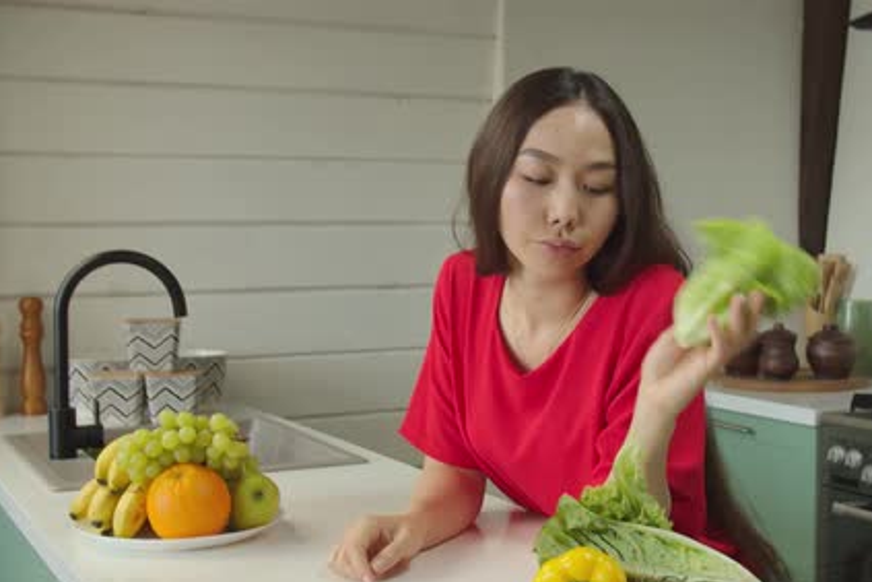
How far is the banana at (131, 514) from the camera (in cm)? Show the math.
Opposite edges: (131, 484), (131, 538)
True size ≈ 7.1 cm
Size in pixels = 538 - 484 = 54 px
Focal length ≈ 1320 px
Distance from the camera = focal length × true size / size in pixels = 1320 × 7.1 / 54 = 173.6 cm
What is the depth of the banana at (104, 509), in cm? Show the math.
Opposite edges: (107, 487), (97, 529)
True size ≈ 5.9 cm
Size in pixels = √((107 - 97)² + (529 - 487)²) = 43 px
Distance from the camera = focal length × true size / size in pixels = 1320 × 5.9 / 43 = 181.1 cm
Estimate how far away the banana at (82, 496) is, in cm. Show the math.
Opposite edges: (93, 478), (73, 519)
True size ≈ 6.3 cm
Size in pixels = √((93 - 73)² + (519 - 478)²) = 46 px
Distance from the camera = focal length × true size / size in pixels = 1320 × 6.3 / 46 = 180.8 cm
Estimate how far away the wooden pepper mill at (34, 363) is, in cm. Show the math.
Opposite edges: (30, 296), (33, 416)
True size ≈ 26.6 cm
Size in pixels = √((33 - 30)² + (416 - 296)²) = 120 px
Distance from the camera = focal length × true size / size in pixels = 1320 × 26.6 / 120 = 292.6 cm
